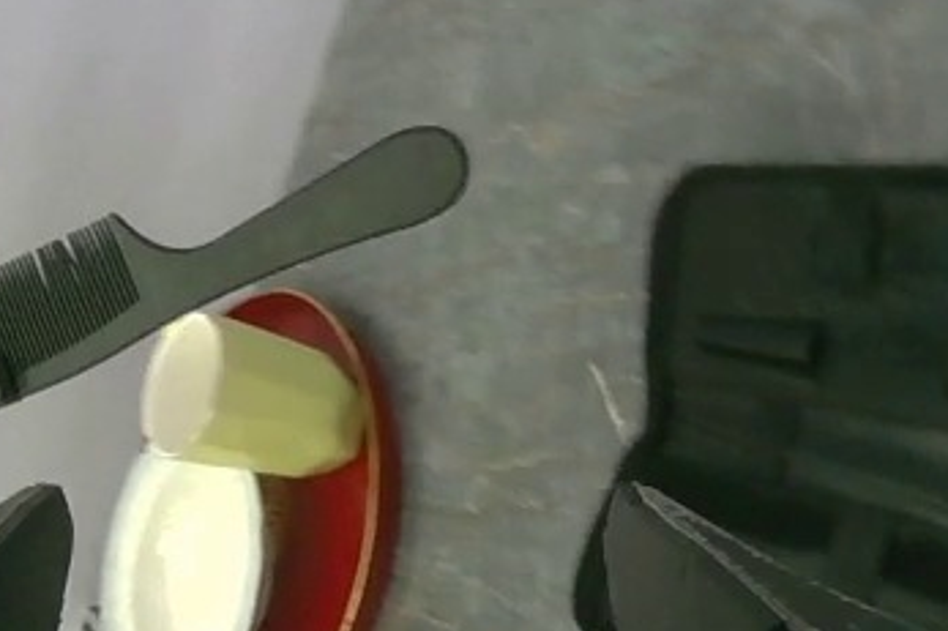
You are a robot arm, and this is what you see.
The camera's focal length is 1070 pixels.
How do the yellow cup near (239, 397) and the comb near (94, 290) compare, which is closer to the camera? comb
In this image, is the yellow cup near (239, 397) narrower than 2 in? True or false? false
